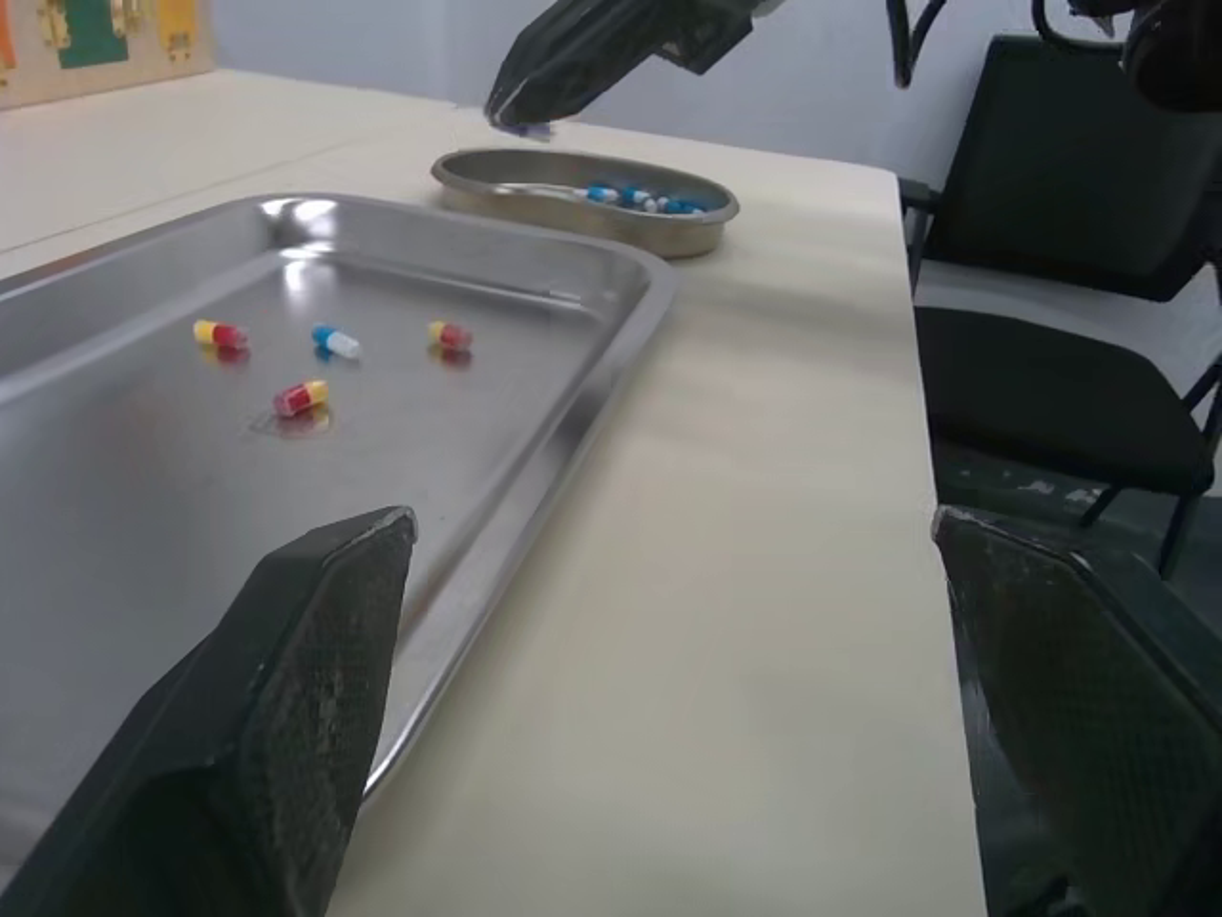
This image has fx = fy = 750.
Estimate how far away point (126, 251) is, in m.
0.283
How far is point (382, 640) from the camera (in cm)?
9.0
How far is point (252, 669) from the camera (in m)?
0.062
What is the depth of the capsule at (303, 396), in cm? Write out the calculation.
Real span ≈ 1.7 cm
Edge pixels: (276, 408), (327, 387)
Apparent span = √((327 − 276)² + (408 − 387)²) = 55 px
Depth = focal length × real span / apparent span = 750 × 1.7 / 55 = 23.2 cm
